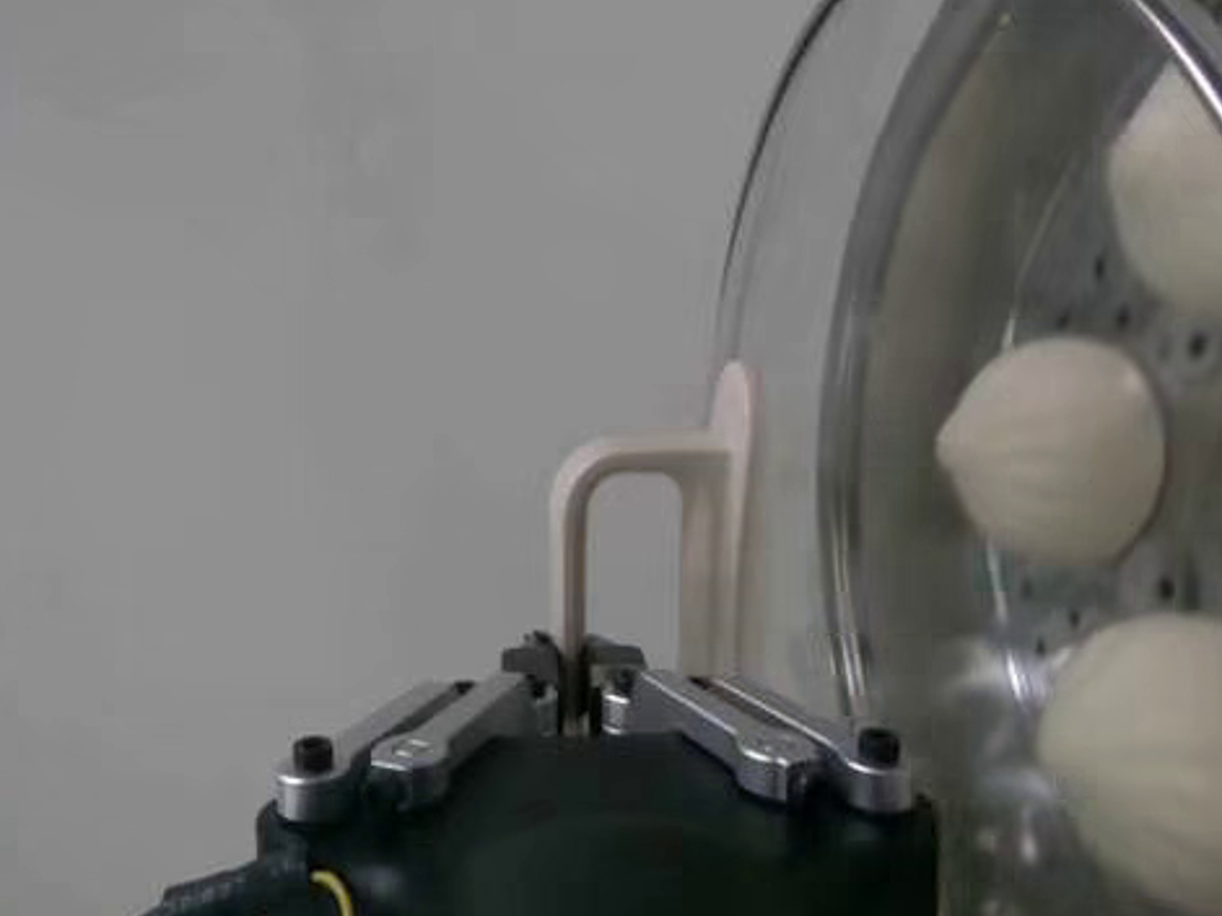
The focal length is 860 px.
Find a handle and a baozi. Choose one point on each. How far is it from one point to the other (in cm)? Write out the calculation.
Handle: pixel (626, 528), depth ≈ 53.7 cm
Baozi: pixel (1057, 450), depth ≈ 26.8 cm
Offset across the image ≈ 11.5 cm
Depth offset = 53.7 - 26.8 = 26.9 cm
Total distance = sqrt(offset across the image^2 + depth offset^2) = sqrt(11.5^2 + 26.9^2) = 29.3 cm
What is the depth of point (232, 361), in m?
0.525
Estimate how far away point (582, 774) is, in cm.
15.6
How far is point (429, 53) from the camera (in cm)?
50.8
